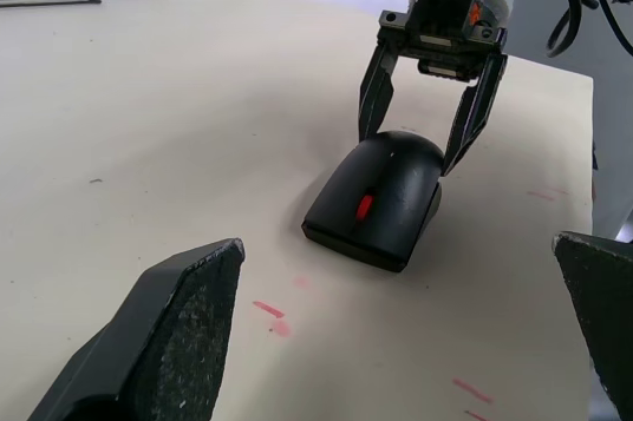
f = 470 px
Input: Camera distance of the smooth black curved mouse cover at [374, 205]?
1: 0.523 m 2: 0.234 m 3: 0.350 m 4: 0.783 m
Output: 2
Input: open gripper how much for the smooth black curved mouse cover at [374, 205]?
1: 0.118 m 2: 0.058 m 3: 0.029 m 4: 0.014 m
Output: 2
